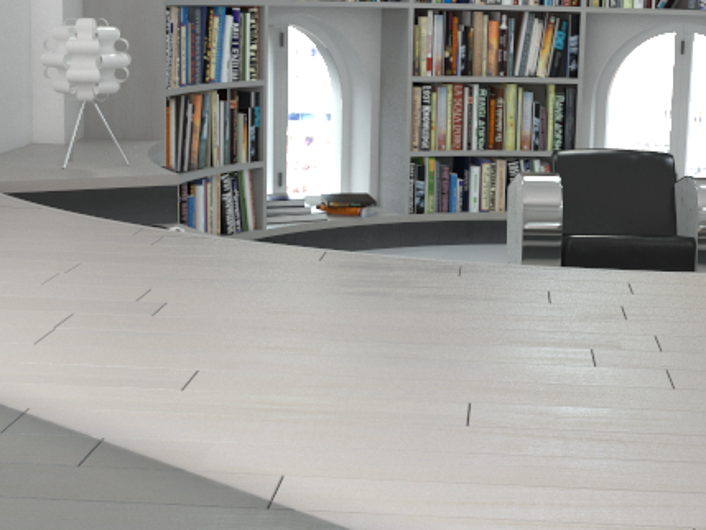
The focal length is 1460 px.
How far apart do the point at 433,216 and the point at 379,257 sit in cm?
416

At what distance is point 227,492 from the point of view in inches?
76.0

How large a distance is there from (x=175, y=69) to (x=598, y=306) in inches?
142

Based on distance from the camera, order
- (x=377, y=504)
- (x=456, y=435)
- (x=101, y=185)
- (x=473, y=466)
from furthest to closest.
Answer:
(x=101, y=185) → (x=456, y=435) → (x=473, y=466) → (x=377, y=504)

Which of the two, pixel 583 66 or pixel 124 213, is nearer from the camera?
pixel 124 213

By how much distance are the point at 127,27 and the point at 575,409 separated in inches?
165

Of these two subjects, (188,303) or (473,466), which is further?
(188,303)

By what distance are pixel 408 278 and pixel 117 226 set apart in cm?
102

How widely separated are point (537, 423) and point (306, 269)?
1282 millimetres

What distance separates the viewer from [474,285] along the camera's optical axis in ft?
10.8

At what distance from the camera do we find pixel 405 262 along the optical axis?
355cm

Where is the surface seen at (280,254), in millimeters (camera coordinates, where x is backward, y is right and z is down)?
(-3631, -178, -27)

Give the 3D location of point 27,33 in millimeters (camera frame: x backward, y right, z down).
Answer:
(-5848, -1291, -920)

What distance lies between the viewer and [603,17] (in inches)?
313

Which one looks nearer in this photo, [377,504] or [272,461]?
[377,504]

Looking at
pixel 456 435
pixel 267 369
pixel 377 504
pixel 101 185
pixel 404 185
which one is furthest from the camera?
pixel 404 185

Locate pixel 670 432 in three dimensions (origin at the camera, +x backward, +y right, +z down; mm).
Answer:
(-2212, 485, 255)

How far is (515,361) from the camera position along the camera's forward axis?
2624mm

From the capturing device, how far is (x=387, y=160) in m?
7.83

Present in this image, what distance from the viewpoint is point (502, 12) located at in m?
7.65

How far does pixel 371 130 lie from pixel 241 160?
1113mm

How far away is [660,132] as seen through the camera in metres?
31.5

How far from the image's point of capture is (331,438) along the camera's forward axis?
7.10ft
